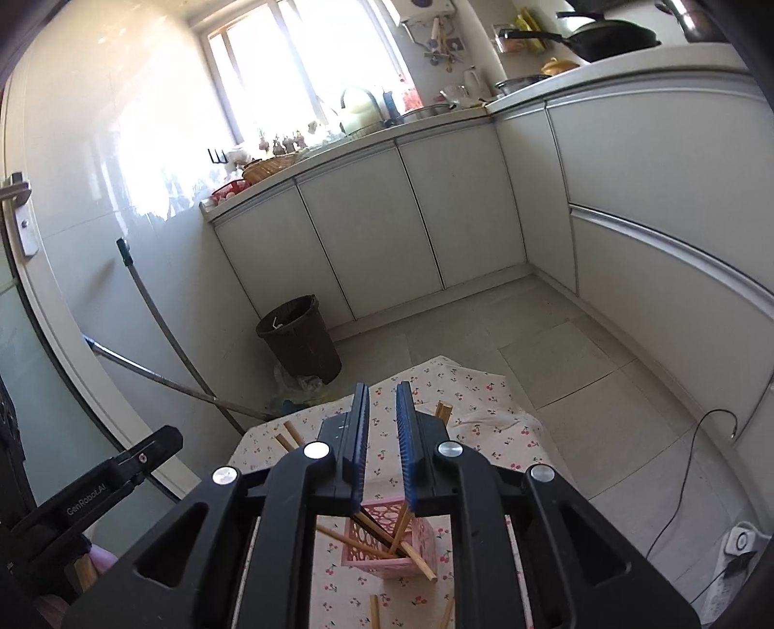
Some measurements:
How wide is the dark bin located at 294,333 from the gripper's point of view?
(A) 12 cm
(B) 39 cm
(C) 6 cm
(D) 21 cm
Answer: (D)
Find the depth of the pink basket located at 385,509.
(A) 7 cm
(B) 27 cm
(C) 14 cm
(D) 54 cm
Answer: (B)
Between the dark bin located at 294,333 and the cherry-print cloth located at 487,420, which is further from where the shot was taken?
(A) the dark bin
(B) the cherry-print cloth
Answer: (A)
